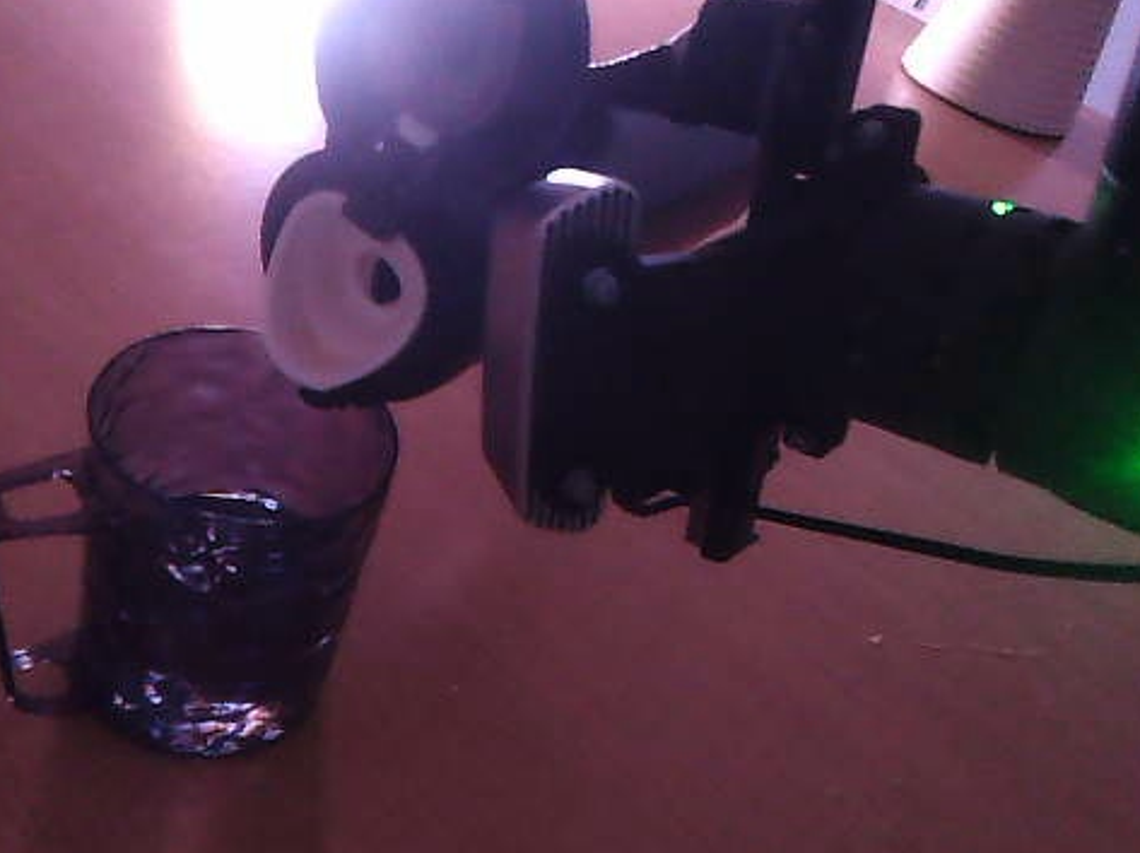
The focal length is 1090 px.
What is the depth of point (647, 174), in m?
0.269
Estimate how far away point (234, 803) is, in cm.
29.5
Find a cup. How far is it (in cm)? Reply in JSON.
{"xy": [215, 639], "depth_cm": 26.6}
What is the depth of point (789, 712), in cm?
37.8
